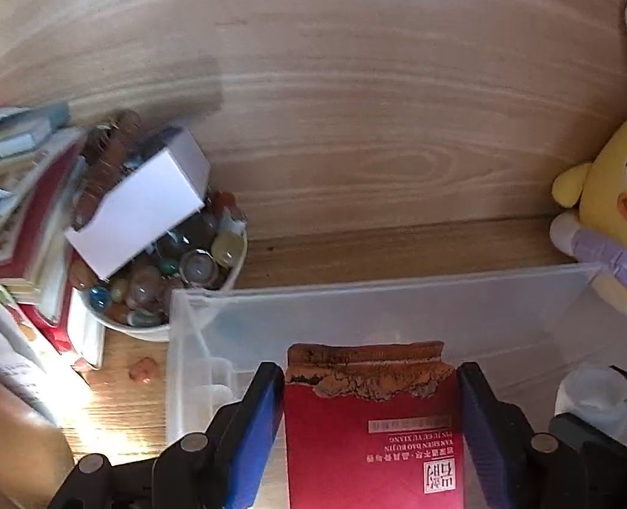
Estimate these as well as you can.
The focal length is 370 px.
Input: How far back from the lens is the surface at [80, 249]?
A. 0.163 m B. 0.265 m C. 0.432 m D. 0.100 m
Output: A
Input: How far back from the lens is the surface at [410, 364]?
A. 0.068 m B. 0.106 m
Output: B
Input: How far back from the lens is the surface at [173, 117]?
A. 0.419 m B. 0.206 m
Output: B
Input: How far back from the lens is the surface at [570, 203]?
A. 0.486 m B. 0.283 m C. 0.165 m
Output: B
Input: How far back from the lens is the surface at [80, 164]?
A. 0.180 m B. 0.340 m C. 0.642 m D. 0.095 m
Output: A
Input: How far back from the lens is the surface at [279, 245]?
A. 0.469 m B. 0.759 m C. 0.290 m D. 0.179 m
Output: C
